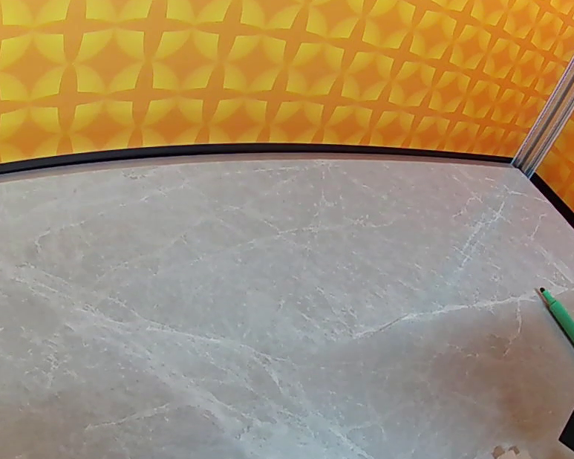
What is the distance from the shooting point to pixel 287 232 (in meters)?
0.465

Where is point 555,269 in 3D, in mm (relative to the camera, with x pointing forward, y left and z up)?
(585, -354, -41)

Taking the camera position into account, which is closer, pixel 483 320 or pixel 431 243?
pixel 483 320

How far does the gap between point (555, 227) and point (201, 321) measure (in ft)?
1.893

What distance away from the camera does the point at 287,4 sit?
0.474 m

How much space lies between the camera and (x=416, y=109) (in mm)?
662

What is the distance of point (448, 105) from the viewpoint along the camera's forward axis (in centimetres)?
68.0

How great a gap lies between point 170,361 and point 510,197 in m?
0.574

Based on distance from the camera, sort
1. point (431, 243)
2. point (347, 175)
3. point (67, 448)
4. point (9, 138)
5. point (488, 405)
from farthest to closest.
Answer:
point (347, 175) → point (431, 243) → point (9, 138) → point (488, 405) → point (67, 448)

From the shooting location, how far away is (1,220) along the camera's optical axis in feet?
1.228

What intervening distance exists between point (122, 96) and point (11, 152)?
125 mm

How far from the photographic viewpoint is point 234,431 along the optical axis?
0.298 meters

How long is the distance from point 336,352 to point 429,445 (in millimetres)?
101

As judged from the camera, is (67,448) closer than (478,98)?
Yes

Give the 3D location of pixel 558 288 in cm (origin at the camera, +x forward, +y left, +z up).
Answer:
(55.3, -34.1, -6.2)

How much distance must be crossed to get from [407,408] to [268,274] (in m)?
0.157

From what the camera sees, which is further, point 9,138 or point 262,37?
point 262,37

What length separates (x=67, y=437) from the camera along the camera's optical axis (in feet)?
0.850

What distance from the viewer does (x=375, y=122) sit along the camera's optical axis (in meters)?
0.643

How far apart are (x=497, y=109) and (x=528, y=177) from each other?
18.6 centimetres

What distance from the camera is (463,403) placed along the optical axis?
36.9 cm

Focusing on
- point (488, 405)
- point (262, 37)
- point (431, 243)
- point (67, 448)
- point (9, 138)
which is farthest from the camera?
point (431, 243)

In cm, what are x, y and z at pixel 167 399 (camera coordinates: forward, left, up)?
(30.2, 7.7, -10.8)
